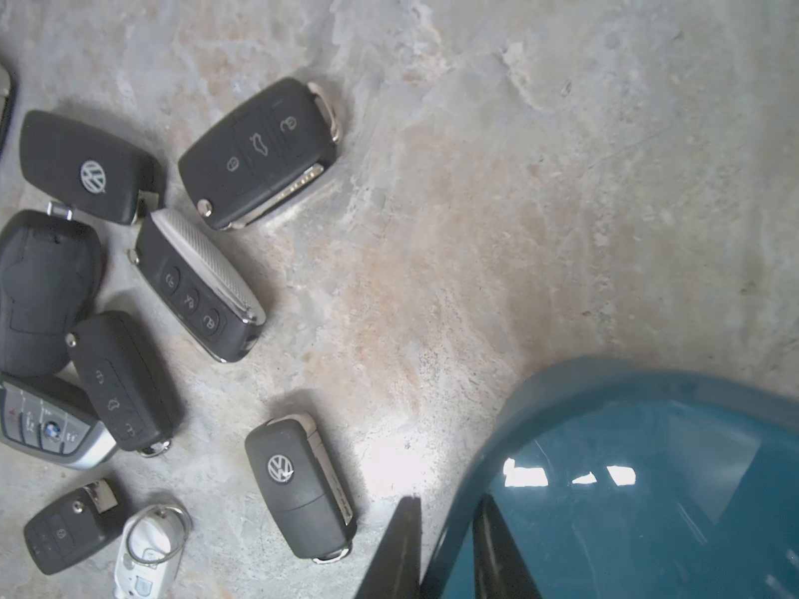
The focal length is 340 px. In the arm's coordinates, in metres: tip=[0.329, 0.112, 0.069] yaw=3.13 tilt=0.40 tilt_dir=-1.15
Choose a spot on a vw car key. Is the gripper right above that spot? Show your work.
Vw car key: pixel (118, 365)
Where the gripper would land: (447, 508)
Error right in the image ~ -0.166 m
Error up in the image ~ 0.022 m
Image right, in the arm's axes = (cos(yaw), sin(yaw)) = (cos(3.13), sin(3.13)) = (-1.000, 0.012)
Image up, in the arm's axes = (-sin(yaw), cos(yaw)) = (-0.012, -1.000)
Move = error right * image right + error up * image up = -0.166 * (-1.000, 0.012) + 0.022 * (-0.012, -1.000) = (0.166, -0.024) m
Goal = tip + move = (0.329, 0.112) + (0.166, -0.024) = (0.495, 0.088) m
Length of the move = sqrt(0.166**2 + (-0.024)**2) = 0.168 m
Lined up (within 0.02 m)? 0.168 >= 0.02, so no
